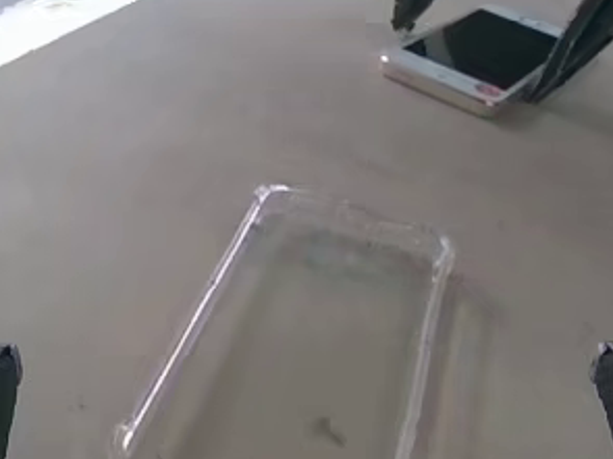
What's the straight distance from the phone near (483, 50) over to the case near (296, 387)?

They're about 22.1 cm apart.

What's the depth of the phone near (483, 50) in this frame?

That's 36.0 cm.

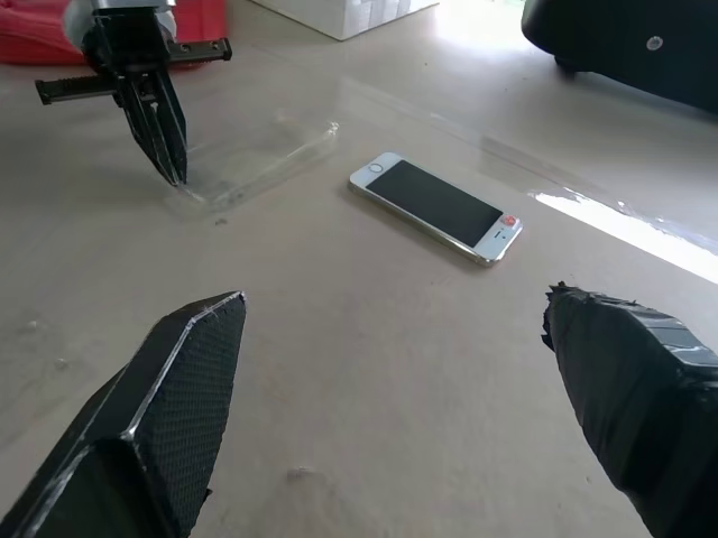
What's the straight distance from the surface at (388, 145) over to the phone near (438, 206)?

They're about 7.9 cm apart.

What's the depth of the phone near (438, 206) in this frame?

That's 30.1 cm.

